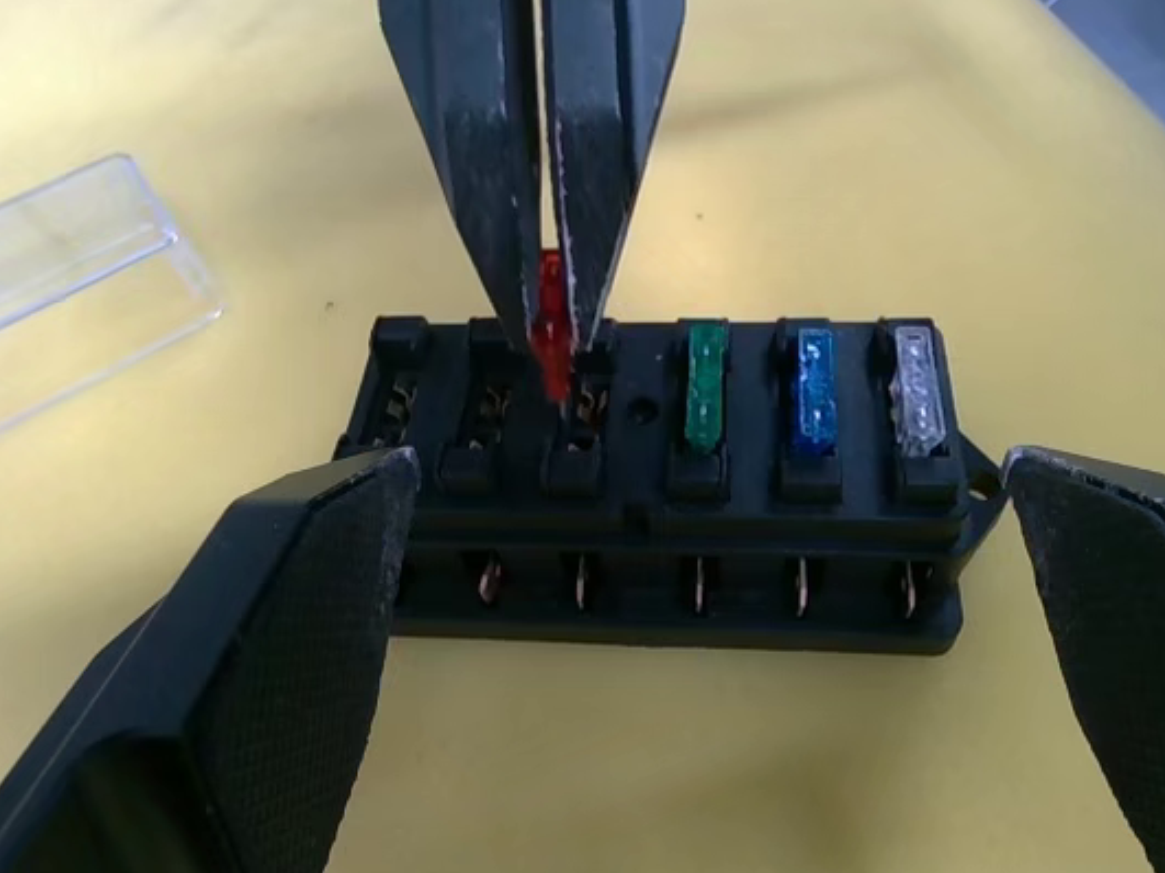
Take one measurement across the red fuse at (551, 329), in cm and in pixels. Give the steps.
Real size ≈ 1.9 cm
Edge pixels: (551, 251), (551, 400)
Size in the image = 400 − 251 = 149 px
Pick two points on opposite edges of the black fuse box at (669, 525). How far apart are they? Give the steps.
Real size ≈ 4.7 cm
Edge pixels: (669, 642), (670, 322)
Size in the image = √((670 − 669)² + (642 − 322)²) = 320 px
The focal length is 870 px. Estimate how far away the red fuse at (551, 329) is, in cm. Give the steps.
Distance = focal length × real size ÷ size in the image = 870 × 1.9 ÷ 149 = 11.1 cm
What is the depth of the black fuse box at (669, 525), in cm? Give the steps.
Distance = focal length × real size ÷ size in the image = 870 × 4.7 ÷ 320 = 12.8 cm
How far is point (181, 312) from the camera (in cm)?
17.9
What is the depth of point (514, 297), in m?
0.103
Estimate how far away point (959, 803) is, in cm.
11.4
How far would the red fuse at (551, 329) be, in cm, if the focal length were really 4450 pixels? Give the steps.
Distance = focal length × real size ÷ size in the image = 4450 × 1.9 ÷ 149 = 56.7 cm
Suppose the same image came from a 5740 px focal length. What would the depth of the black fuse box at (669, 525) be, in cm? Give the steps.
Distance = focal length × real size ÷ size in the image = 5740 × 4.7 ÷ 320 = 84.3 cm
